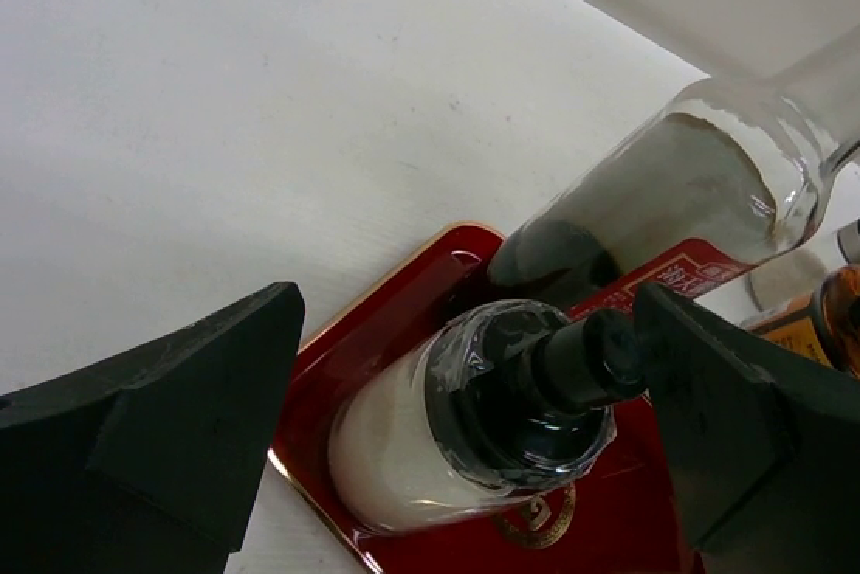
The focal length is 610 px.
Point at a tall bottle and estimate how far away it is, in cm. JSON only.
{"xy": [721, 182], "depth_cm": 19.0}
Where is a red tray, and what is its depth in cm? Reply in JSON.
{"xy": [611, 526], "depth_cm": 30.4}
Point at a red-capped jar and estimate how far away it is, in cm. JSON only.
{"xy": [814, 328], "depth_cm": 26.9}
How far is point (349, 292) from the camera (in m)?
0.293
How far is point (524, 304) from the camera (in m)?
0.192
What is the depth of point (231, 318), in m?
0.115
